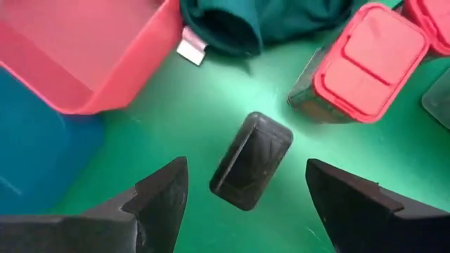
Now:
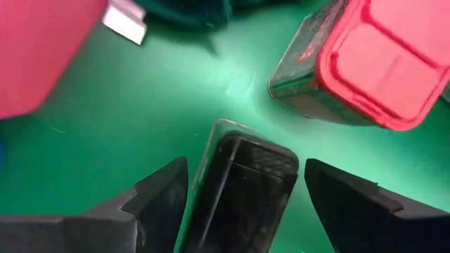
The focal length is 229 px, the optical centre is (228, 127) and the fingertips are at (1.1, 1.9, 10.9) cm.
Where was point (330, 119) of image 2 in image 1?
[329, 121]
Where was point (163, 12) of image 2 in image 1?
[217, 44]
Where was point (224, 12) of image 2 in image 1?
[259, 45]
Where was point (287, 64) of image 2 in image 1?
[301, 81]
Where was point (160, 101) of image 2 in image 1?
[209, 106]
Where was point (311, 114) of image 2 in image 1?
[317, 117]
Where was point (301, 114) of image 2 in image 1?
[311, 118]
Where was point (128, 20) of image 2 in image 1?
[194, 49]
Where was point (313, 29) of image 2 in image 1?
[320, 58]
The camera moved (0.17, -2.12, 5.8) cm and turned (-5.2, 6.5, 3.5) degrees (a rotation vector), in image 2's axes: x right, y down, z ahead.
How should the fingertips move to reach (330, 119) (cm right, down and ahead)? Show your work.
In image 1: (329, 121)
Lens distortion: small
Corrected for the turn = (329, 121) rotated by (5.2, -6.5, -3.5) degrees = (299, 96)
Disparity in x = 299 − 330 = -31 px
Pixels from centre = 299 − 228 = 71 px
Depth = (focal length × move right − pixels from centre × move ahead) / disparity = (229 × 0.17 − 71 × 5.8) / (-31) = (38.93 − 411.8) / (-31) = -372.87 / (-31) = 12.0 cm
Right of the camera = (x − centre x) × depth / focal length = (330 − 228) × 12.0 / 229 = 5.3 cm
Down from the camera = (y − centre y) × depth / focal length = (119 − 127) × 12.0 / 229 = -0.4 cm
From the fingertips = (right, down, depth) − fingertips = (5.3, -0.4, 12.0) − (1.1, 1.9, 10.9) = (4.2, -2.3, 1.1) cm
Between the fingers? no
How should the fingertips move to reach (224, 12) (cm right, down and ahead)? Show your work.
In image 1: (259, 45)
Lens distortion: small
Corrected for the turn = (259, 45) rotated by (5.2, -6.5, -3.5) degrees = (228, 20)
Disparity in y = 20 − 12 = 8 px, too small to triangulate
Depth by eye ≈ 11.0 cm
Right of the camera = (x − centre x) × depth / focal length = (224 − 228) × 11.0 / 229 = -0.2 cm
Down from the camera = (y − centre y) × depth / focal length = (12 − 127) × 11.0 / 229 = -5.5 cm
From the fingertips = (right, down, depth) − fingertips = (-0.2, -5.5, 11.0) − (1.1, 1.9, 10.9) = (-1.3, -7.4, 0.1) cm
Between the fingers? no
